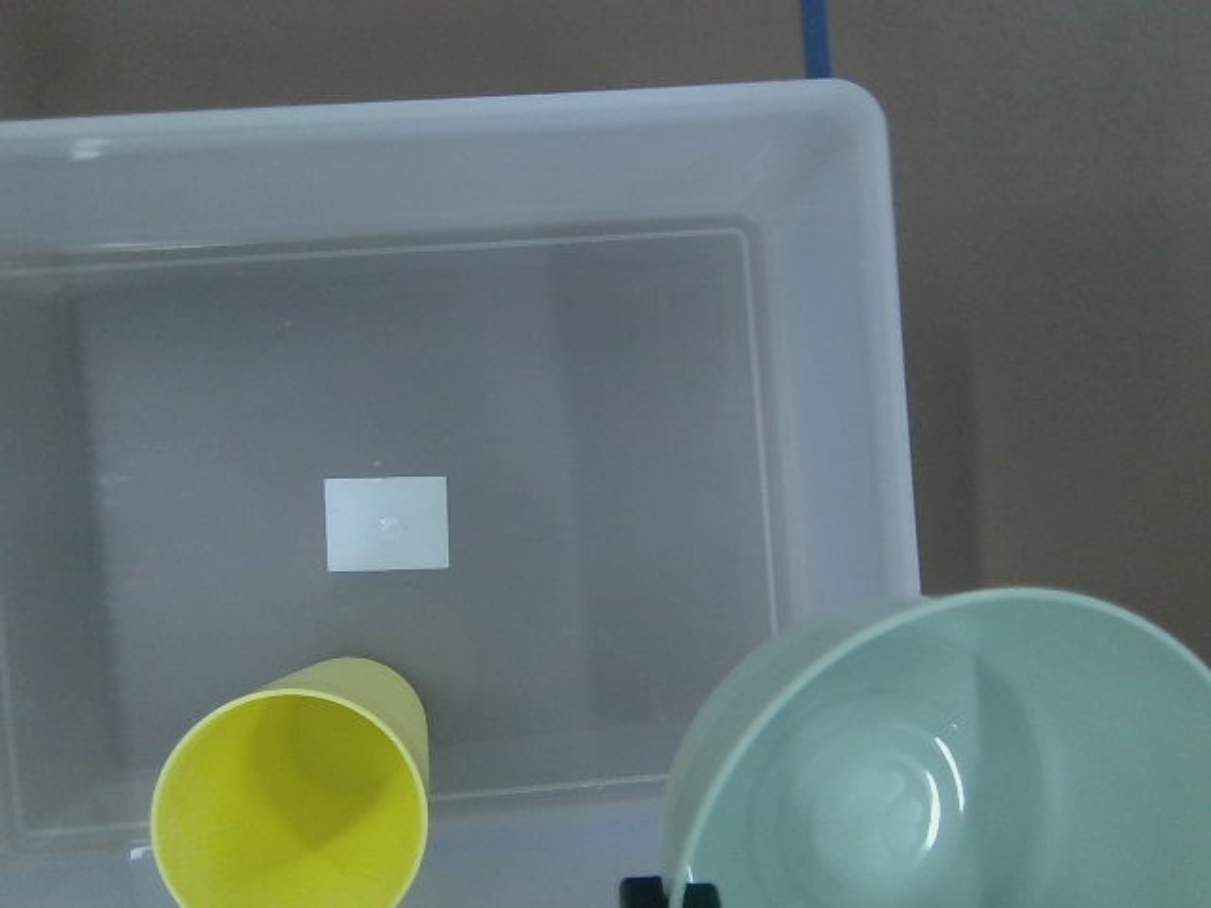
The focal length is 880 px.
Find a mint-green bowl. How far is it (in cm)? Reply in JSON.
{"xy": [947, 759], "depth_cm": 20.9}
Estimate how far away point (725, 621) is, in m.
0.337
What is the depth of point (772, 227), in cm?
32.4
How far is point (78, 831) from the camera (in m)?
0.315
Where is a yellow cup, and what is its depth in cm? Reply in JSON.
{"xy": [294, 804], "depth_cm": 29.2}
